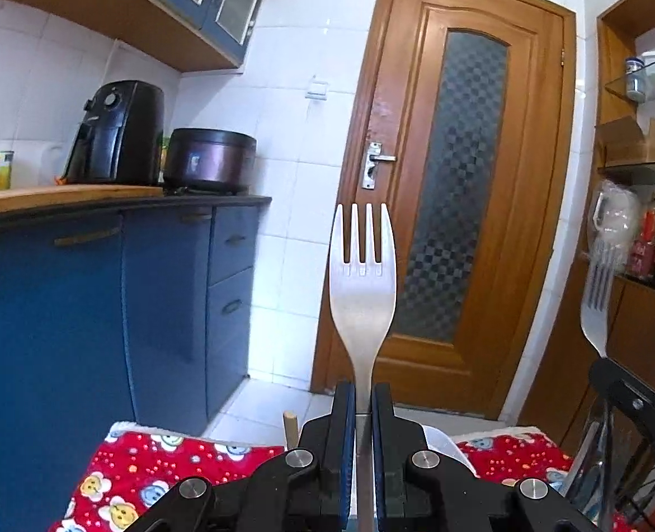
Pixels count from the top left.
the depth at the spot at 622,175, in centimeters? Approx. 86 cm.
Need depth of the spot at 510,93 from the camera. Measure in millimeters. Approx. 1101 mm.
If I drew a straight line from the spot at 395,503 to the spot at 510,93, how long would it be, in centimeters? Approx. 145 cm.
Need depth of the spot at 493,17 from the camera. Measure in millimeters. Approx. 1043 mm.
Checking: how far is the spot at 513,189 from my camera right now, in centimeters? Approx. 117 cm.
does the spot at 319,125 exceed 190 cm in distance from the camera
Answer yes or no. No.
